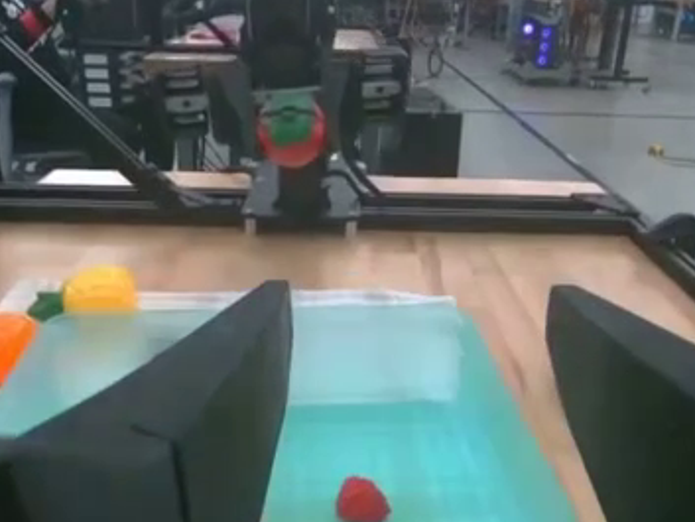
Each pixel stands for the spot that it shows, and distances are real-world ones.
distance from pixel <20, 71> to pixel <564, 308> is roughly 678 mm
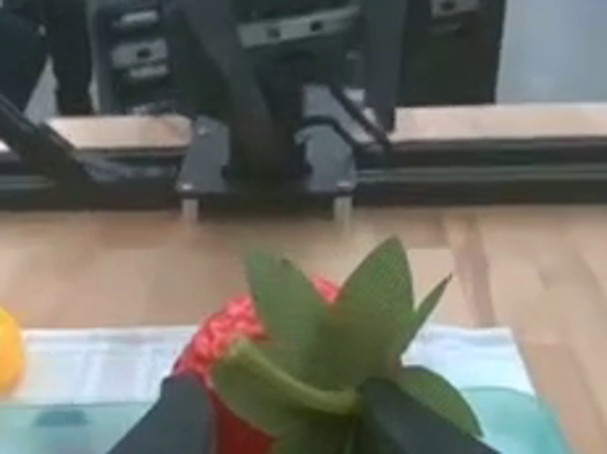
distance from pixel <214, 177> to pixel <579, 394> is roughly 292 mm
